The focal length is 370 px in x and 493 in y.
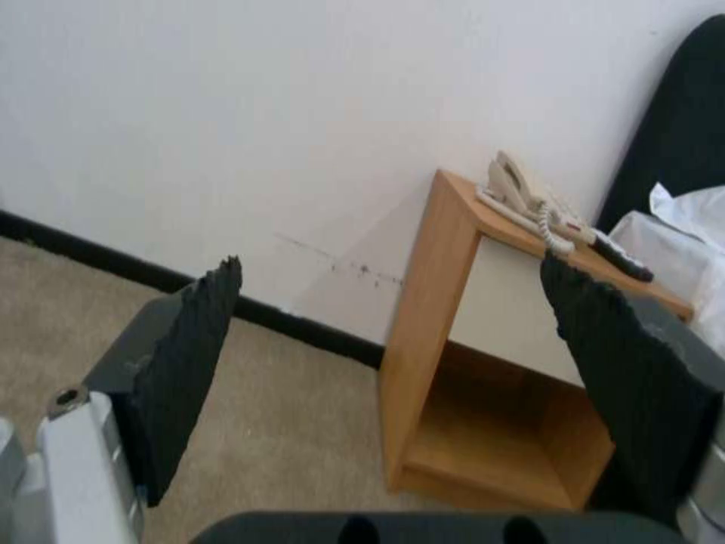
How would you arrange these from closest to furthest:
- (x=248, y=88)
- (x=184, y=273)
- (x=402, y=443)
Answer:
1. (x=402, y=443)
2. (x=248, y=88)
3. (x=184, y=273)

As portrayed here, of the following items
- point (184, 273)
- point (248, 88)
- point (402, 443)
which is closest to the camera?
point (402, 443)

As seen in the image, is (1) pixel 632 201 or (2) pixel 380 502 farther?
(1) pixel 632 201

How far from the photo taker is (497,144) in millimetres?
838

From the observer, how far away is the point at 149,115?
2.667 feet

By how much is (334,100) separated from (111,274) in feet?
2.096

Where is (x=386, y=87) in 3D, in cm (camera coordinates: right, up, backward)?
(4.9, 29.9, -80.2)

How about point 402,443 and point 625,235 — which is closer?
point 402,443

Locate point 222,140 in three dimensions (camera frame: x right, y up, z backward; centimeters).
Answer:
(-32.2, 22.0, -83.2)

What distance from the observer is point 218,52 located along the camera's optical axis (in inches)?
30.62

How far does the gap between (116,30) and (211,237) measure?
373mm

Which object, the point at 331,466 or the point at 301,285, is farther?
the point at 301,285

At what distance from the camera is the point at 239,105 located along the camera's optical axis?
0.809 m

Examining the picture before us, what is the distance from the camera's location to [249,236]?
89.7 centimetres

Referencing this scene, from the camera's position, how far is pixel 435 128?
0.828 meters

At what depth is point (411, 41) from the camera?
775 mm

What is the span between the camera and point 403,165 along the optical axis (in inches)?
33.52

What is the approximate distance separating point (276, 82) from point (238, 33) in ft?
0.342

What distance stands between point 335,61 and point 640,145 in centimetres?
68.9

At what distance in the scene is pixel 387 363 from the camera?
36.05 inches

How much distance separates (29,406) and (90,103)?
49.2cm

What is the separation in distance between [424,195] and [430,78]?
19.4 cm

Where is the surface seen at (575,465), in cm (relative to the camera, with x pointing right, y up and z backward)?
(44.0, -30.6, -75.8)
